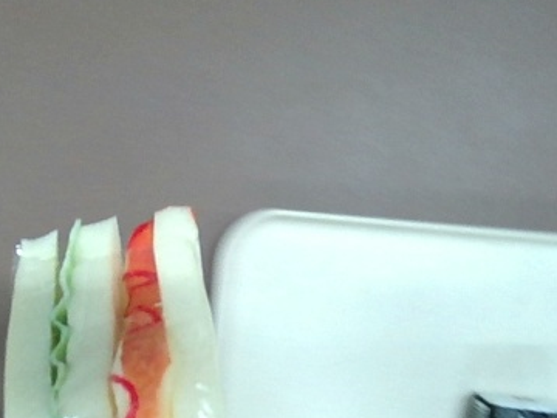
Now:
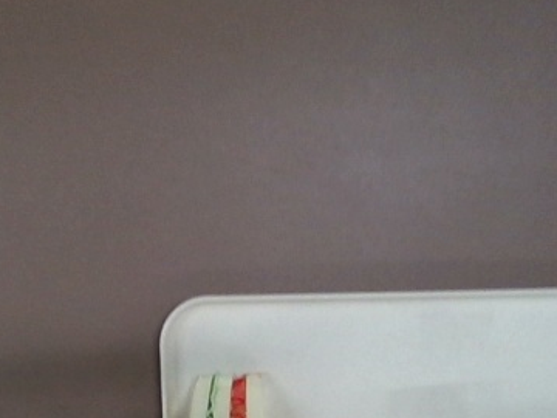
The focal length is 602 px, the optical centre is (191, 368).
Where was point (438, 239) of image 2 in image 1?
[553, 172]
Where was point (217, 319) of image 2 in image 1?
[287, 240]
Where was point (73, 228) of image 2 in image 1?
[129, 109]
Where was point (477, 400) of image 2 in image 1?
out of view
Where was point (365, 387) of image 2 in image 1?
[445, 338]
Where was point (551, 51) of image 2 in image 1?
out of view
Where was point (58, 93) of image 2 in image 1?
out of view
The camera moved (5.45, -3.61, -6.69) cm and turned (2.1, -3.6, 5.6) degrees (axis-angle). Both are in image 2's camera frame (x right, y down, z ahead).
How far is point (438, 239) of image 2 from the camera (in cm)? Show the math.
In image 1: (553, 172)
Lens distortion: small
Without the rotation = (553, 172) rotated by (-2.1, 3.6, -5.6) degrees = (581, 152)
Shift in x = 581 - 438 = 143 px
Pixels from centre = 581 - 191 = 390 px
Depth = (focal length * move right - pixels from centre * move ahead) / shift = (602 * 5.45 - 390 * (-6.69)) / 143 = (3280.9 - (-2609.1)) / 143 = 5890 / 143 = 41.2 cm
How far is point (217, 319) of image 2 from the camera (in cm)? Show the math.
In image 1: (287, 240)
Lens distortion: small
Without the rotation = (287, 240) rotated by (-2.1, 3.6, -5.6) degrees = (313, 251)
Shift in x = 313 - 217 = 96 px
Pixels from centre = 313 - 191 = 122 px
Depth = (focal length * move right - pixels from centre * move ahead) / shift = (602 * 5.45 - 122 * (-6.69)) / 96 = (3280.9 - (-816.18)) / 96 = 4097.08 / 96 = 42.7 cm
